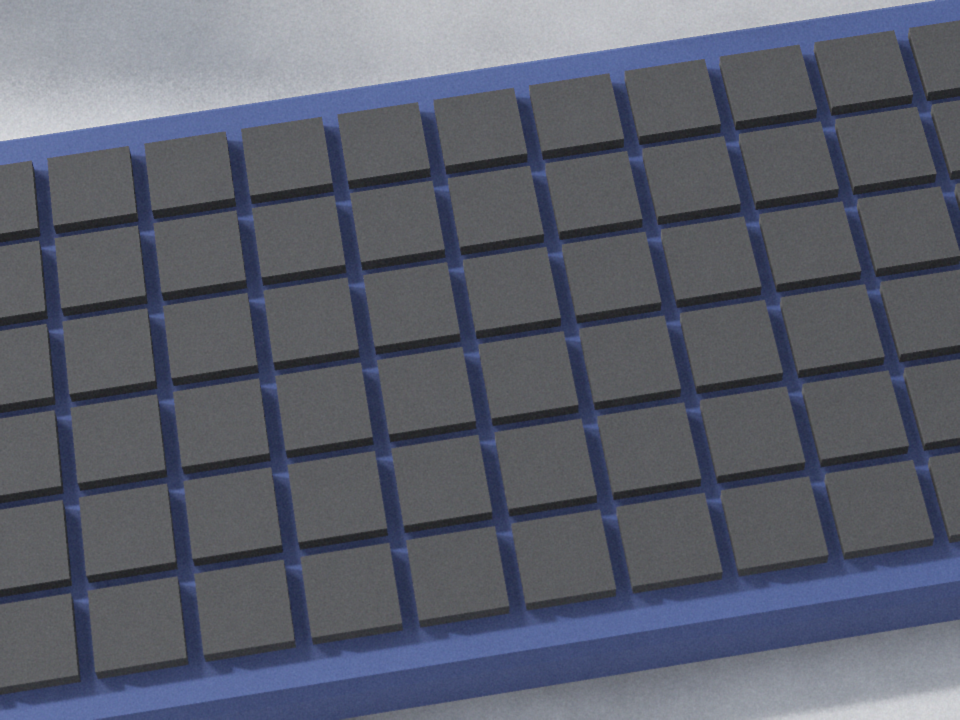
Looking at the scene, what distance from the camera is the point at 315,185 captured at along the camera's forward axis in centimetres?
53.8

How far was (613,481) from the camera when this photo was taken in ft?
1.646

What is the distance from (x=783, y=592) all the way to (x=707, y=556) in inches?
0.58

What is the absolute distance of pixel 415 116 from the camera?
21.46 inches

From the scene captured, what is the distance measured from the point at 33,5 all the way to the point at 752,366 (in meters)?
0.177

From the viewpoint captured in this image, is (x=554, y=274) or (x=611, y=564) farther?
(x=554, y=274)

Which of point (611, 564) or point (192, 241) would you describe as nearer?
point (611, 564)

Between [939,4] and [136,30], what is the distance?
6.48 inches

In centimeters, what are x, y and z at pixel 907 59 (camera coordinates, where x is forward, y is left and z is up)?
(55.1, -8.4, 5.9)

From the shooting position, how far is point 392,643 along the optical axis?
19.30 inches

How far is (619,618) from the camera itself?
1.611 feet

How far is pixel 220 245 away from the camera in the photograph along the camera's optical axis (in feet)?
1.743

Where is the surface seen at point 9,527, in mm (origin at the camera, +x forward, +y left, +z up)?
(502, 84, -30)

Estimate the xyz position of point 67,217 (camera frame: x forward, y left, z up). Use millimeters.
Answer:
(536, 79, 27)

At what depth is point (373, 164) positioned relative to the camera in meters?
0.540

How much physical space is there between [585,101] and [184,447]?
4.18 inches

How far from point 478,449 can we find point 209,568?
0.053m

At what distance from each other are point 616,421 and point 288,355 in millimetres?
62

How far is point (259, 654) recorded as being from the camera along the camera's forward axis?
49.0 centimetres

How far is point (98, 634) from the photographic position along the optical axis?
0.490m
